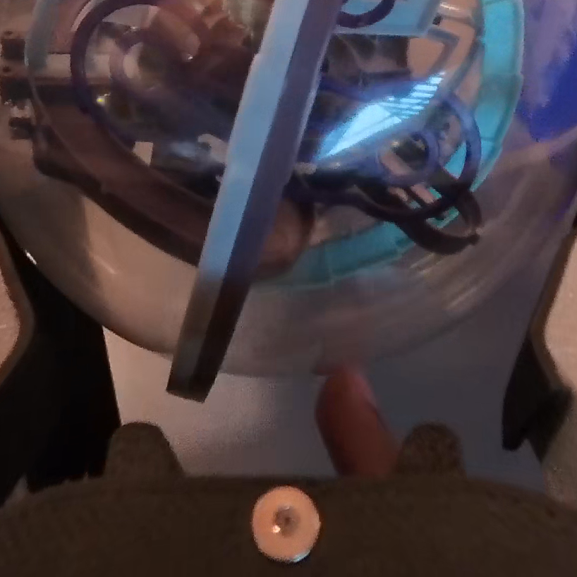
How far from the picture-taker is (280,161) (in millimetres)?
77

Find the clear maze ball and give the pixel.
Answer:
(280,36)

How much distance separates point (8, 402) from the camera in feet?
0.23

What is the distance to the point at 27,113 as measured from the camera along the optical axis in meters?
0.10

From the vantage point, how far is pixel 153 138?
91mm

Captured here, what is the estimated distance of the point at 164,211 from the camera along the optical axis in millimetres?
95

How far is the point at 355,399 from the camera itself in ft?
0.68
